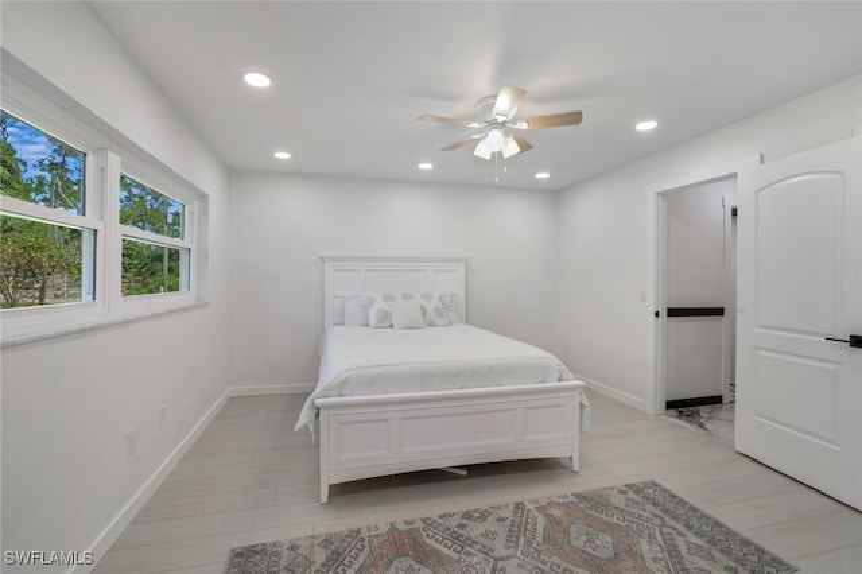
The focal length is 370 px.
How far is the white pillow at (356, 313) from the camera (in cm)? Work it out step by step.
Edges: (356, 296), (356, 326)
Real span ≈ 32.1 cm
Span in the image = 326 - 296 = 30 px
Depth = focal length × real span / span in the image = 370 × 32.1 / 30 = 395.9 cm
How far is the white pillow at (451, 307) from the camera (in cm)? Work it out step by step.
Edges: (447, 294), (454, 324)
Real span ≈ 35.0 cm
Span in the image = √((454 - 447)² + (324 - 294)²) = 31 px
Depth = focal length × real span / span in the image = 370 × 35.0 / 31 = 417.7 cm
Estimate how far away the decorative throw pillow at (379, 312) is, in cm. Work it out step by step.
Edges: (381, 293), (381, 328)
Real span ≈ 35.9 cm
Span in the image = 328 - 293 = 35 px
Depth = focal length × real span / span in the image = 370 × 35.9 / 35 = 379.5 cm
